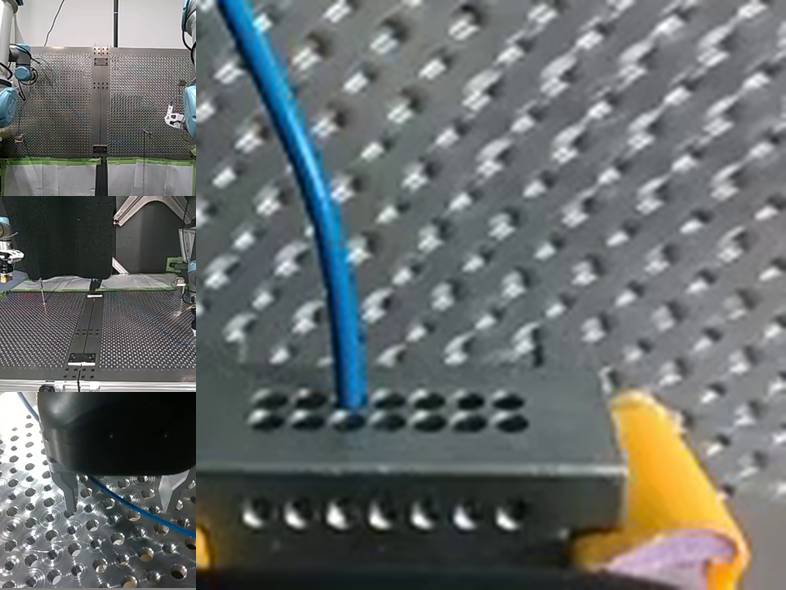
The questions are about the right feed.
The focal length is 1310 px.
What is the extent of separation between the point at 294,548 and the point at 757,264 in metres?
0.27

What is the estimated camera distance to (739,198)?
1.186 ft

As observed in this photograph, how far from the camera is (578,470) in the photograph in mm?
115

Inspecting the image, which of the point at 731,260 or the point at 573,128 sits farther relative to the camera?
the point at 731,260

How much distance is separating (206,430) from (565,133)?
0.24 metres

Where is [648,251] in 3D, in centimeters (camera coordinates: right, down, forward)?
(4.3, -1.2, 36.7)

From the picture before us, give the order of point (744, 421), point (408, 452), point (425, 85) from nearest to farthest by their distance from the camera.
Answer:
1. point (408, 452)
2. point (425, 85)
3. point (744, 421)

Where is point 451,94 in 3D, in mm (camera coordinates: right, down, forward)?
(-10, -52, 335)

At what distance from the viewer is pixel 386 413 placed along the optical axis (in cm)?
12.0

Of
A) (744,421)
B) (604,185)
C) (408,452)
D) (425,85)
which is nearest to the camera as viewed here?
(408,452)

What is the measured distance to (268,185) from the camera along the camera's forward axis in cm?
34.7

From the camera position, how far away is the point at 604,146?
1.143 feet

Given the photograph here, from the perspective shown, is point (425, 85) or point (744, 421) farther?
point (744, 421)

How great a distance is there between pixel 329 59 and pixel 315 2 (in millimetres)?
15

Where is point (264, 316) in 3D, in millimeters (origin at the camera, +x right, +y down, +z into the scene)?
(-64, 6, 367)

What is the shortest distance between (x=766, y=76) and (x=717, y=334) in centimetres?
7.9

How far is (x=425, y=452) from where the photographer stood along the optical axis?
11.5 centimetres

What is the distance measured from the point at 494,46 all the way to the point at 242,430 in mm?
226

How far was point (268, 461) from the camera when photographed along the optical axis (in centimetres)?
11.3

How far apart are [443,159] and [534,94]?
0.097ft

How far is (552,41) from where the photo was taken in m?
0.33

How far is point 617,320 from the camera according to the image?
1.243ft
